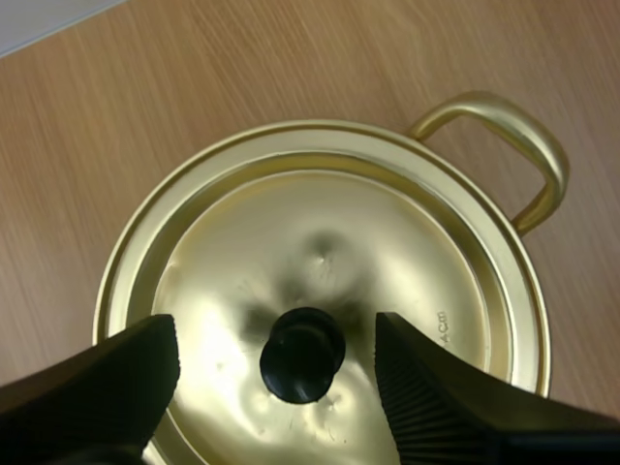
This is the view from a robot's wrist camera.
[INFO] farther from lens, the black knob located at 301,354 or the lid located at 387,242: the lid
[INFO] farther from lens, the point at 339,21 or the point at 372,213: the point at 339,21
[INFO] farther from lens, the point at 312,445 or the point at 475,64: the point at 475,64
